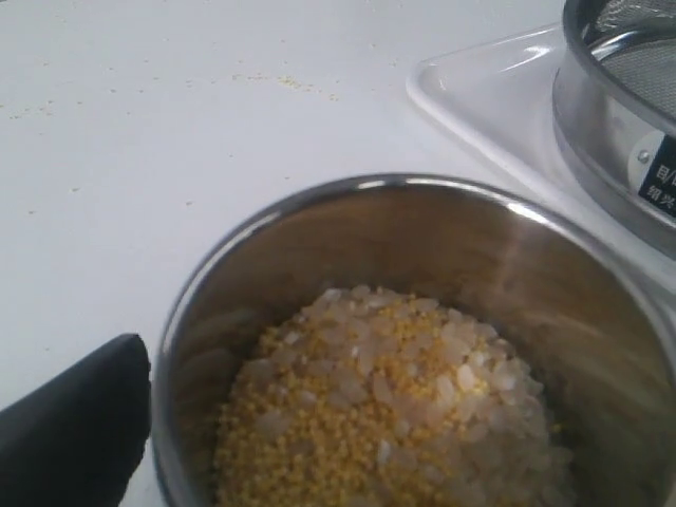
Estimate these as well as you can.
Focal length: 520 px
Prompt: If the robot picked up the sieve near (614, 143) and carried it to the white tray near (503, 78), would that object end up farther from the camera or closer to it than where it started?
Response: farther

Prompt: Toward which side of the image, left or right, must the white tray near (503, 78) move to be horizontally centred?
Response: left

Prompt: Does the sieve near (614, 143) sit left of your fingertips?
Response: No

